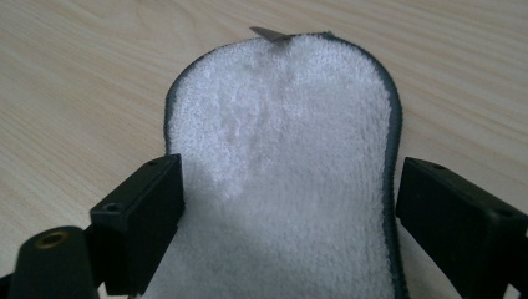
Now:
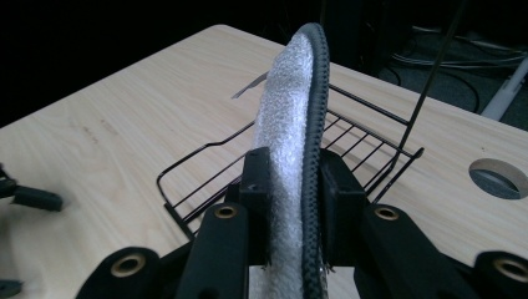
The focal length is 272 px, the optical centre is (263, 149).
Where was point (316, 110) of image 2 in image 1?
moved
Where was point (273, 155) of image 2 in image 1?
moved
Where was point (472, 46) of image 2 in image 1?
out of view
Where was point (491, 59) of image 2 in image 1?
out of view
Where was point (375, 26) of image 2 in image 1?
out of view
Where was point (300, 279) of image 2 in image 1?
moved
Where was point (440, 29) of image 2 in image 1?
out of view
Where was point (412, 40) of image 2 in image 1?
out of view
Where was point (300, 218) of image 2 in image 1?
moved
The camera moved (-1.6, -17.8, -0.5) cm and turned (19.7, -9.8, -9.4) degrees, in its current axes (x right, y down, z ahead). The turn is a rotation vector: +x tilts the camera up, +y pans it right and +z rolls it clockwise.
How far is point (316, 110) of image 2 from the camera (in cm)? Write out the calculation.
Match in image 1: it moved, so can't triangulate
Depth by eye: about 9.5 cm
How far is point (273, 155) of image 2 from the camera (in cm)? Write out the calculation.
Match in image 1: it moved, so can't triangulate
Depth by eye: about 9.7 cm
